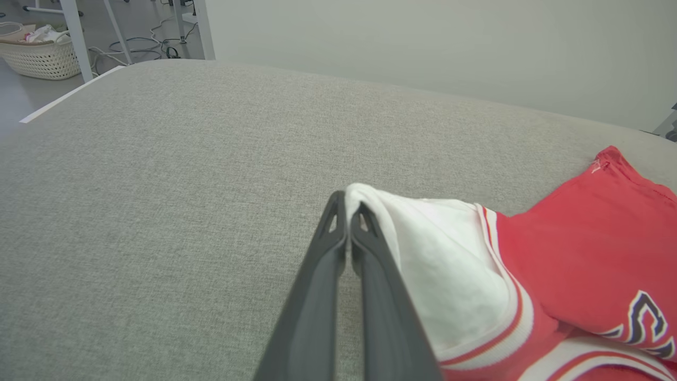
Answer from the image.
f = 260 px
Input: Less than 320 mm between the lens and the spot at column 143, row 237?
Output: Yes
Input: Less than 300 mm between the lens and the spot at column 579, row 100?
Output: No
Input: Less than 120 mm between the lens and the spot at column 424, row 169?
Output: No
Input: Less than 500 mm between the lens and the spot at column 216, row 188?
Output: Yes
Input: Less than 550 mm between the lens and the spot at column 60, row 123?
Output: Yes
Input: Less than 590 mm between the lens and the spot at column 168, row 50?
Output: No
